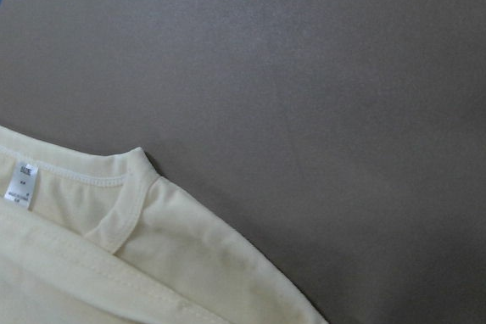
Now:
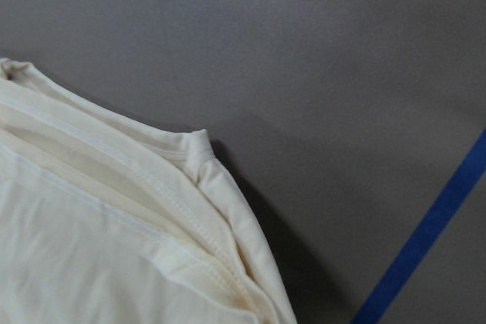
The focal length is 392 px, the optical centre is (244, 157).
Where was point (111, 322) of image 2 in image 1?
out of view
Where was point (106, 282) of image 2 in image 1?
out of view
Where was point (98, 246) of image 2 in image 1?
out of view
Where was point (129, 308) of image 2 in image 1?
out of view
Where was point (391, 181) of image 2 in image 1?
out of view
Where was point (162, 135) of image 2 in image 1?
moved
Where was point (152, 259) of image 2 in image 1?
out of view
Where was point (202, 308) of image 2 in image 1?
out of view
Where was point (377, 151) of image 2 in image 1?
out of view
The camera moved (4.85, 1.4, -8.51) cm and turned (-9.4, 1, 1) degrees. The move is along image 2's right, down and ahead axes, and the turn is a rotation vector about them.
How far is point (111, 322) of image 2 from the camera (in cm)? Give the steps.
In image 1: out of view, so can't triangulate
Estimated depth ~ 22.4 cm
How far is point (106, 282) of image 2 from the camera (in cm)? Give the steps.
In image 1: out of view, so can't triangulate
Estimated depth ~ 22.9 cm
